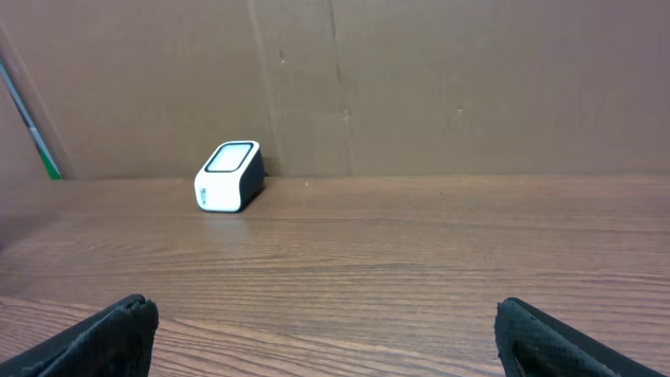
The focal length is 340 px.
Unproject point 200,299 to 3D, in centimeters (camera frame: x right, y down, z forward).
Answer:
(-15.5, 12.8, 39.4)

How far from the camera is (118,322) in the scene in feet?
0.257

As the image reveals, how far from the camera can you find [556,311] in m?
0.315

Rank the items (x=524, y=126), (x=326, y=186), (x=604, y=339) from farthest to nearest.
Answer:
(x=326, y=186) → (x=524, y=126) → (x=604, y=339)

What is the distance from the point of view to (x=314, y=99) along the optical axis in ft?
2.030

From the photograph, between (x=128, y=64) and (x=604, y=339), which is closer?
(x=604, y=339)

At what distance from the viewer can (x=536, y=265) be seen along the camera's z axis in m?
0.373

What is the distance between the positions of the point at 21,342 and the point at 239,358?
0.842 ft

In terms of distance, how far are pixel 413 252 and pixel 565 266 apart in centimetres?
16.1

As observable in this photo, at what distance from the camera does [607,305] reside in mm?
314

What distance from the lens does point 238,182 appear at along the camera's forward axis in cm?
56.0

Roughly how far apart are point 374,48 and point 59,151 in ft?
2.798

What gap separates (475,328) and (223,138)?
586 mm

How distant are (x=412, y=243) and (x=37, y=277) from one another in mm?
520

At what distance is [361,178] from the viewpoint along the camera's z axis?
64.3 cm

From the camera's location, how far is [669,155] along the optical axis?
1.656ft

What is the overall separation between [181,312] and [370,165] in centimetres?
40.0

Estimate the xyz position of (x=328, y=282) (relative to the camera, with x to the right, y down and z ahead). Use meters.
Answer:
(-0.007, 0.107, 0.393)

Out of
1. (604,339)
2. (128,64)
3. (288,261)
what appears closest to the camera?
(604,339)

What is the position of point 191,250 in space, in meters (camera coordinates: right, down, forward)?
(-0.206, 0.089, 0.489)

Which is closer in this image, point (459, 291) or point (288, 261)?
point (459, 291)

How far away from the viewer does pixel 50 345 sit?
6.4 cm
